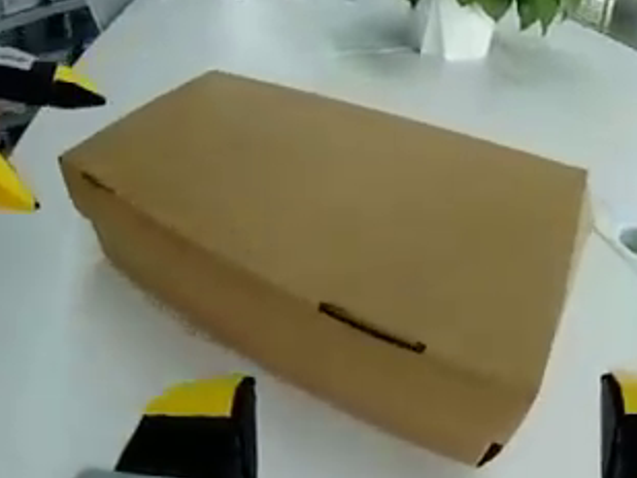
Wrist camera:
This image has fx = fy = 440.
Of the box at pixel <334, 240> and the surface at <95, 169>, the one sitting further away is the surface at <95, 169>.
Of the two, the surface at <427, 429> and the surface at <602, 353>, the one nearest the camera is the surface at <427, 429>.
The camera's distance to the surface at <302, 336> comes out to 18 centimeters.
The surface at <83, 71> sits deeper in the scene than the surface at <392, 283>, by 51 centimeters.
The camera is separated from the surface at <433, 408> by 16 centimeters.
Taking depth into account, the box at pixel <334, 240> and the surface at <302, 336> are 4 centimeters apart.
The surface at <602, 353> and the surface at <392, 283> sit about 16 centimeters from each other.
